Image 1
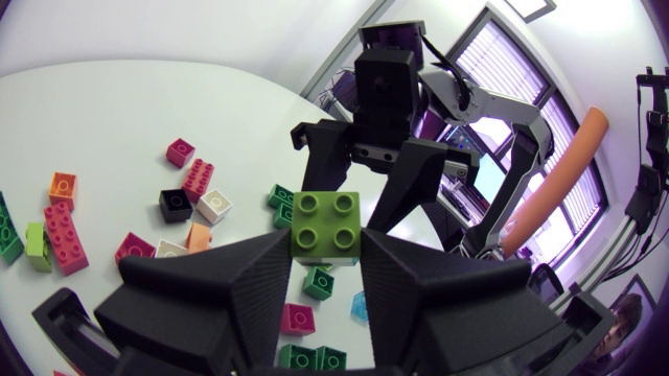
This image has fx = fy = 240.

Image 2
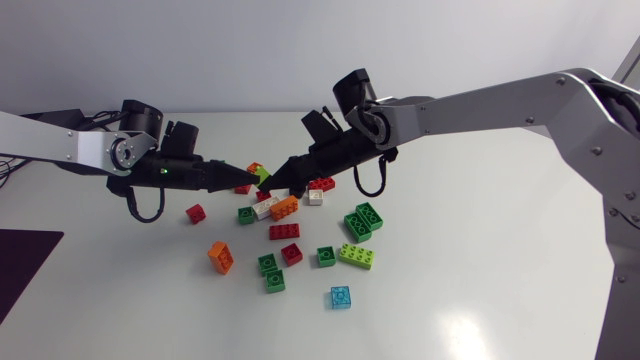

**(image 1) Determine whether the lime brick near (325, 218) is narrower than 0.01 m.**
No.

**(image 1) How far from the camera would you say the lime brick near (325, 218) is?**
0.108 m.

